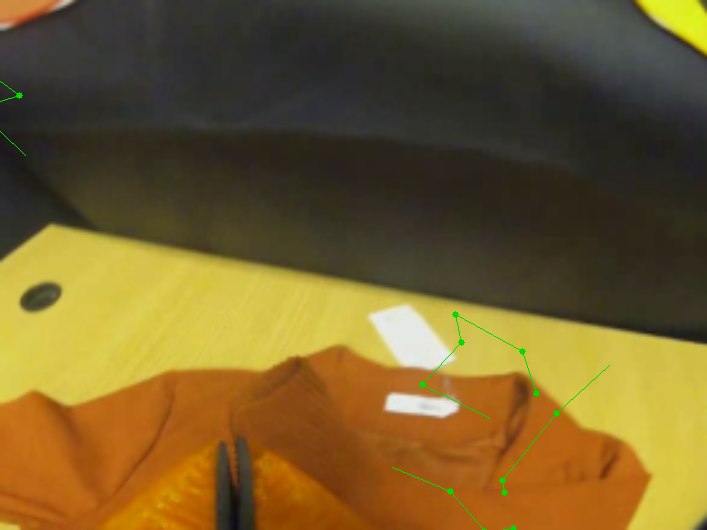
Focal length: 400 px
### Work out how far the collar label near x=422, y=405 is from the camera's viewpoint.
27.8 cm, roughly.

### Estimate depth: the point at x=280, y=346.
Close to 32.5 cm.

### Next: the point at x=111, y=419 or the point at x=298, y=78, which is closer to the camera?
The point at x=111, y=419, I think.

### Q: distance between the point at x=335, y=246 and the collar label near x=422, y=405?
roughly 18.5 cm

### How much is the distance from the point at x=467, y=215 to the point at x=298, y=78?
My estimate is 18.6 cm.

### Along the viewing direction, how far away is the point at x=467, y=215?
32.8 cm from the camera.

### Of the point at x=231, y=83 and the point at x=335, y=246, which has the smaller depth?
It's the point at x=231, y=83.

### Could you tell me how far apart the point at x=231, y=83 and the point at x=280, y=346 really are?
Just about 25.5 cm.

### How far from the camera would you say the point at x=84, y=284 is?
34.9 cm or so.

